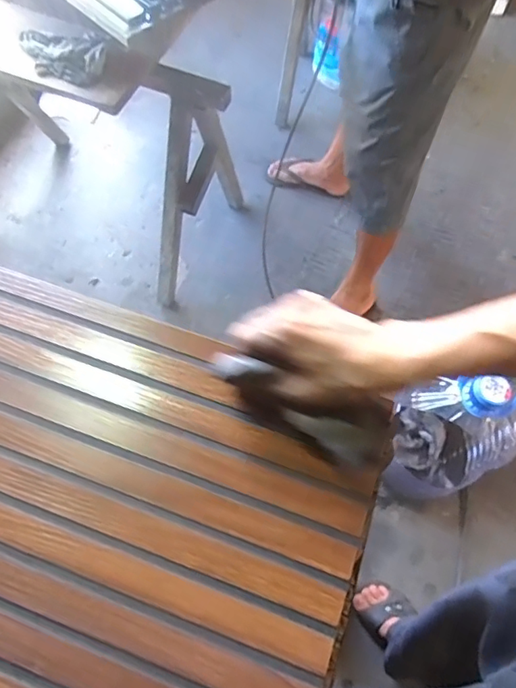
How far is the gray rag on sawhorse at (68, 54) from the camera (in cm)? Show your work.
Opposite edges: (19, 44), (107, 49)
Physical span ≈ 17.0 cm
Span in pixels = √((107 - 19)² + (49 - 44)²) = 88 px
Focal length ≈ 510 px
Depth = focal length · physical span / span in pixels = 510 · 17.0 / 88 = 98.5 cm
